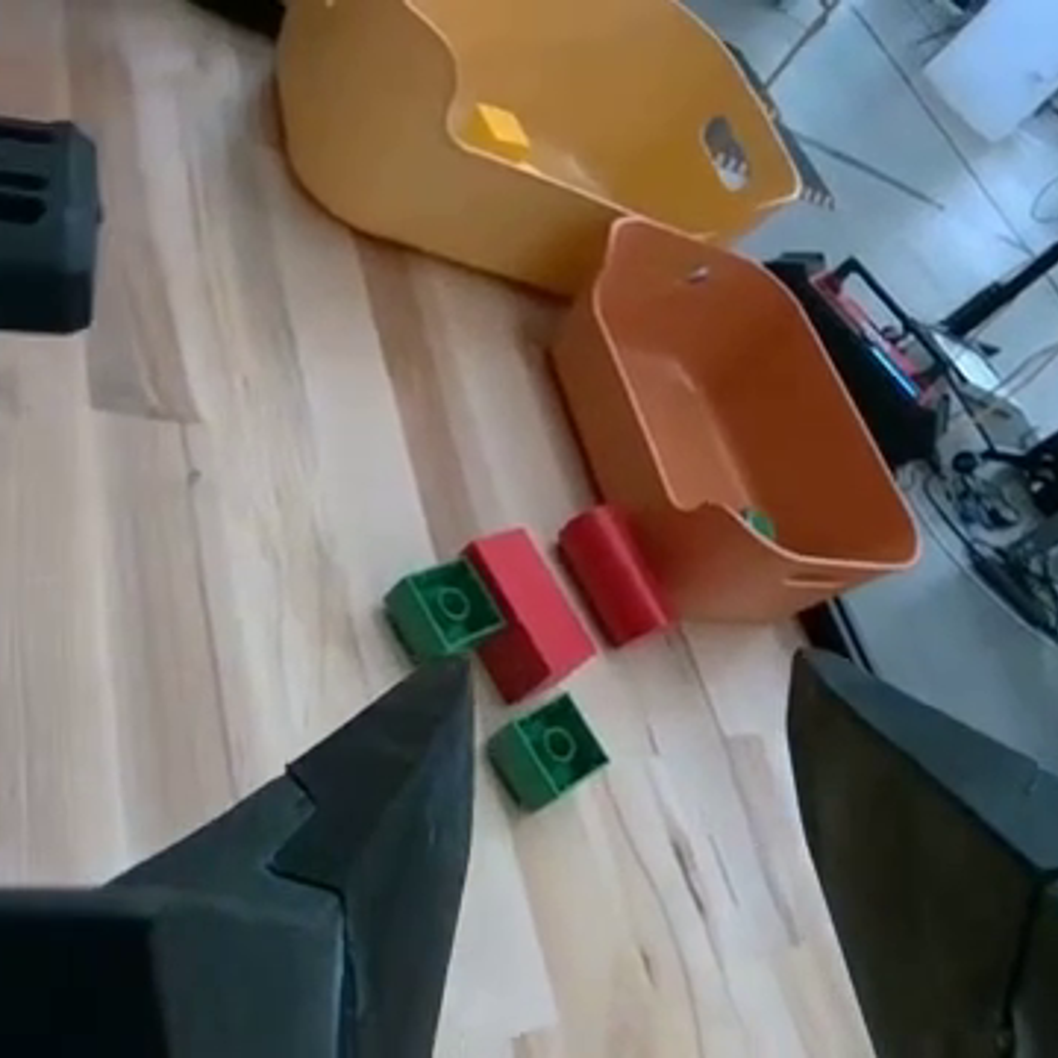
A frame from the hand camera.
Would the gripper need to open wider for the bin seen at (718, 424) than for the small green block seen at (542, 750)? Answer: Yes.
Which one is the better candidate to cover up the other by being placed over it, the small green block seen at (542, 750) or the bin seen at (718, 424)? Answer: The bin.
